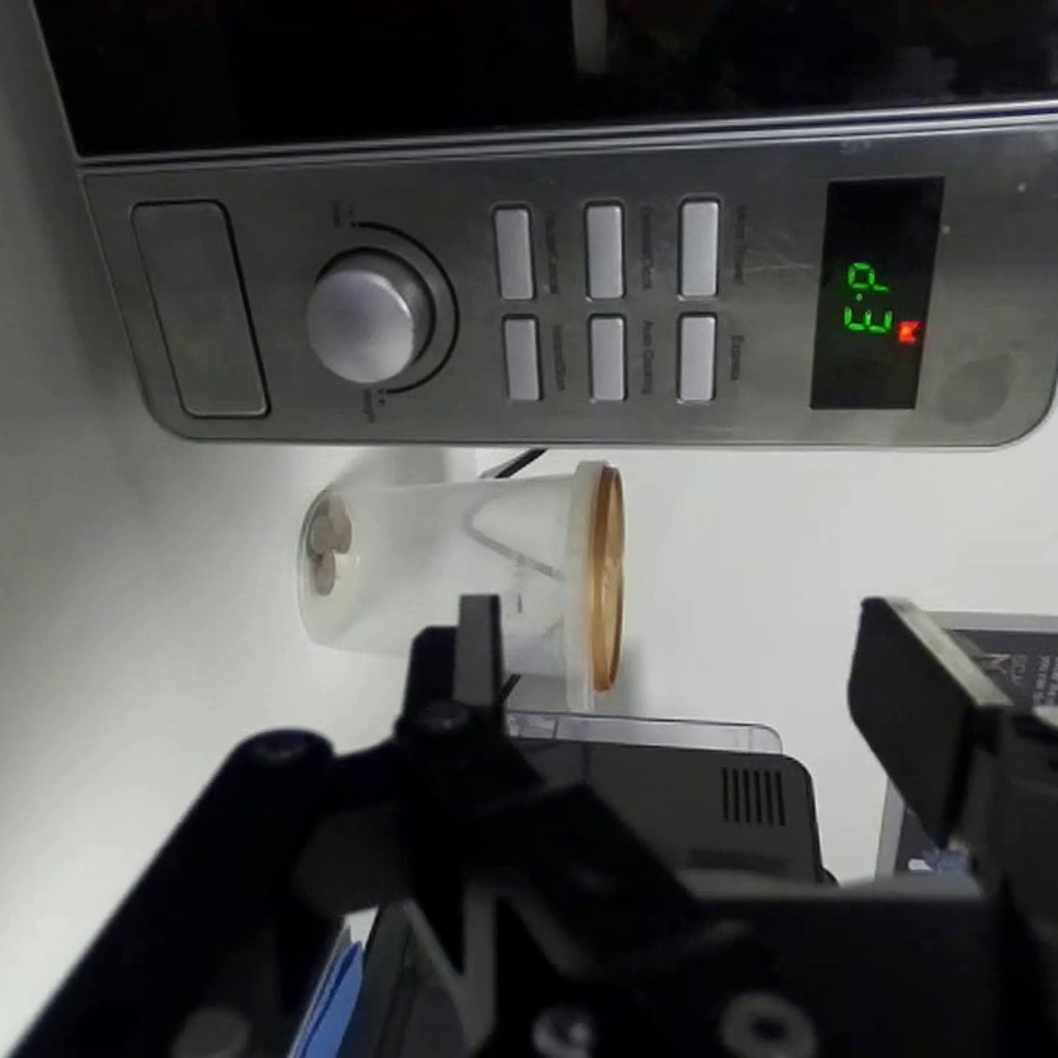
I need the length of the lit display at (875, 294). 5 centimeters
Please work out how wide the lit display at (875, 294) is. 2 centimeters
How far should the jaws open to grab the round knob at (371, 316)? 3 centimeters
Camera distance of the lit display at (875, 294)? 24 centimeters
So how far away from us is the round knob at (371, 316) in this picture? 27 centimeters
